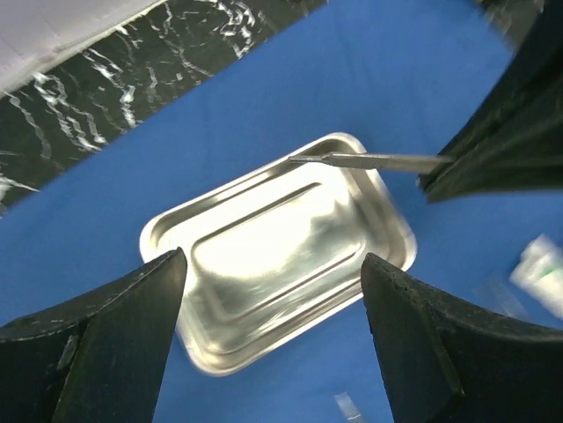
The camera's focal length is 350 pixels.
how far from the tray at x=276, y=242 are the gripper tips right now
226 millimeters

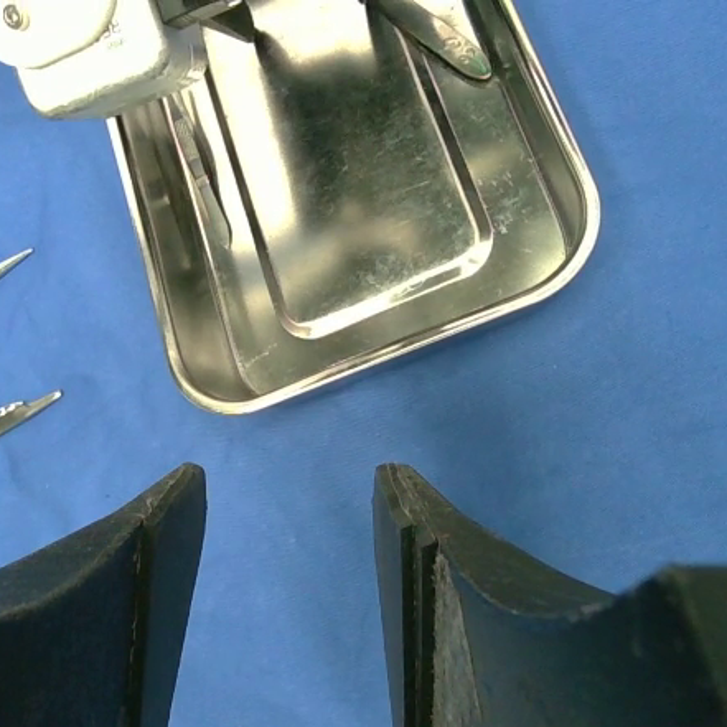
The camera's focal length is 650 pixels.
how far from the tray at x=408, y=201 are the gripper tips right now
159 millimeters

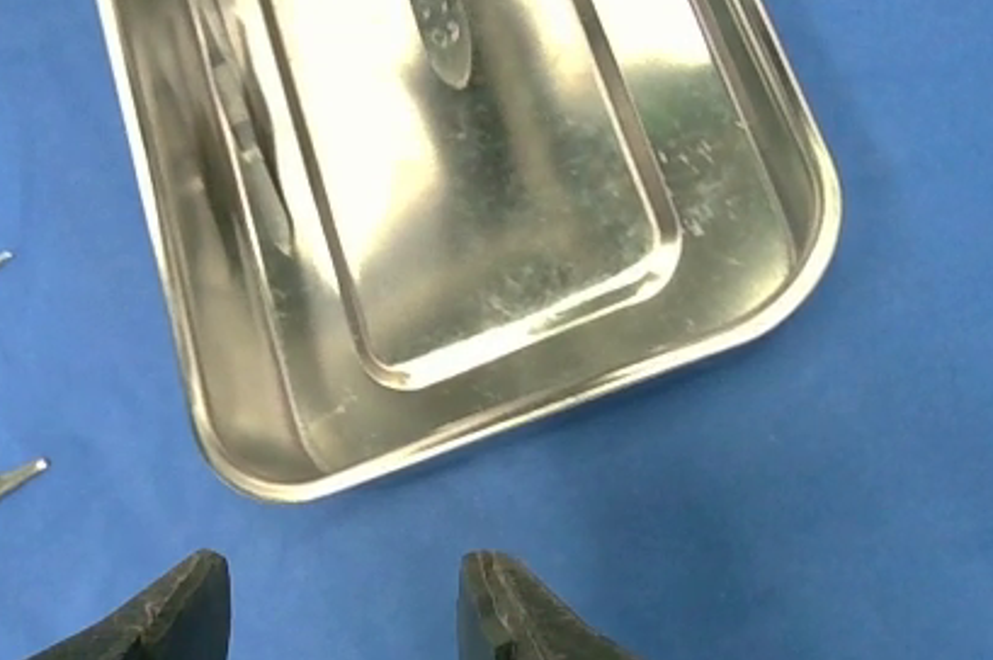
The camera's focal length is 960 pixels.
how far from the tray at x=421, y=251 are the gripper tips right now
148 millimeters

